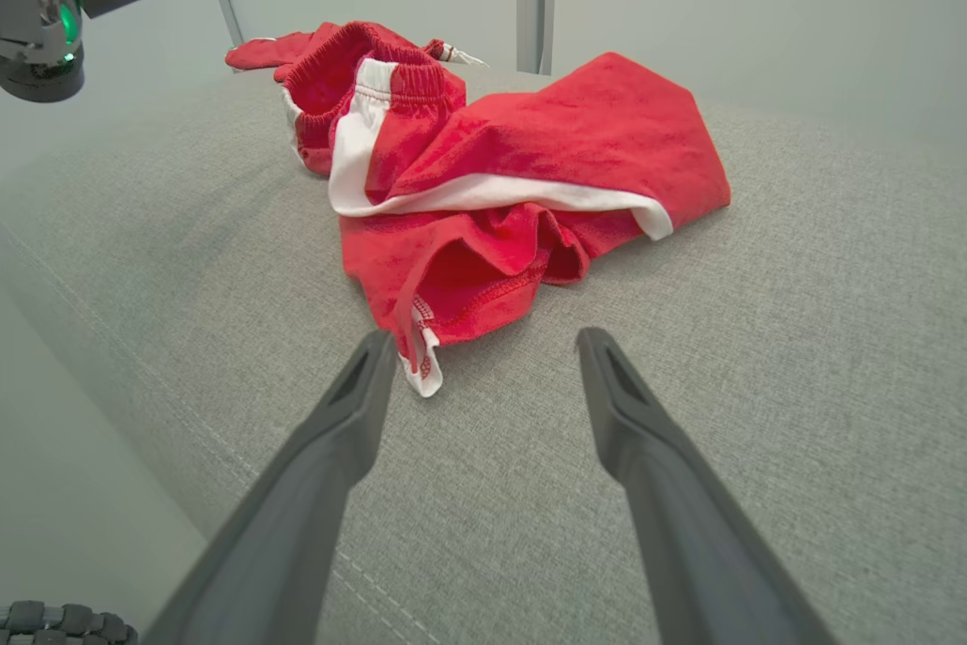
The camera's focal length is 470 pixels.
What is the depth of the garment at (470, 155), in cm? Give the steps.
True size ≈ 15.9 cm
Endpoints: (341, 238), (624, 58)
Size in the image = √((624 - 341)² + (238 - 58)²) = 335 px
Depth = focal length × true size / size in the image = 470 × 15.9 / 335 = 22.3 cm
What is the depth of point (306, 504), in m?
0.07
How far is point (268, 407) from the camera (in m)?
0.21
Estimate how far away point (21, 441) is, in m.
0.59
